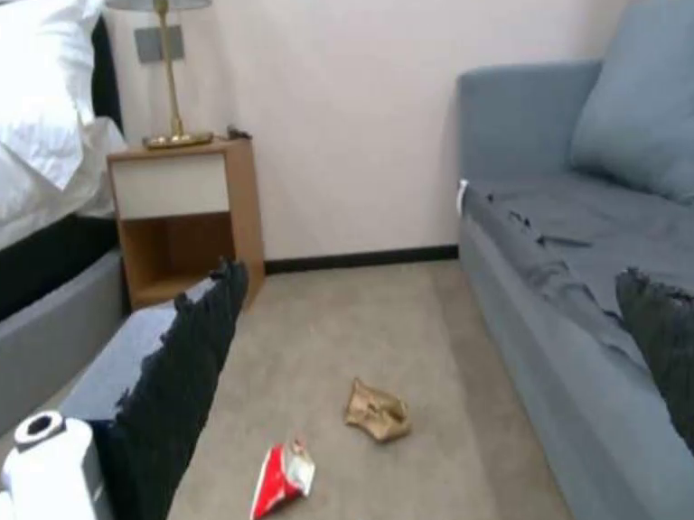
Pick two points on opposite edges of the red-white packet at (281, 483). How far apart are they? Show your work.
True span ~ 10.2 cm
Edge pixels: (259, 477), (309, 491)
Span in pixels = sqrt((309 - 259)**2 + (491 - 477)**2) = 52 px
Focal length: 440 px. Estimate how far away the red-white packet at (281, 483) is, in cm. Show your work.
Depth = focal length * true span / span in pixels = 440 * 10.2 / 52 = 86.3 cm
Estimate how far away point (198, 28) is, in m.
1.668
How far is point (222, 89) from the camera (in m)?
1.717
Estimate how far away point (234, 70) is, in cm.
170.4
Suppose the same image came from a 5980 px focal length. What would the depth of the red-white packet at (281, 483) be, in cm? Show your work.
Depth = focal length * true span / span in pixels = 5980 * 10.2 / 52 = 1173.0 cm
